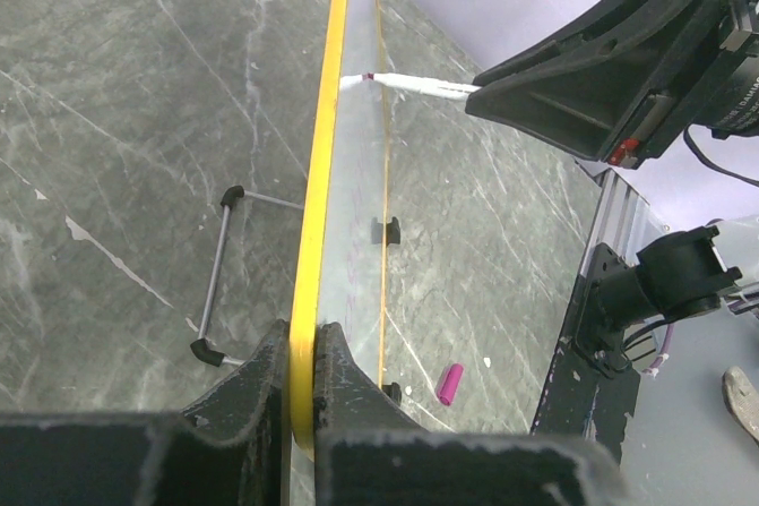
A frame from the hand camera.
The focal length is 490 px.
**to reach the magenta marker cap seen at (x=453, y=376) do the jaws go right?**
Yes.

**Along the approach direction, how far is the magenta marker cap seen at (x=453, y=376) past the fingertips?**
13.5 centimeters.

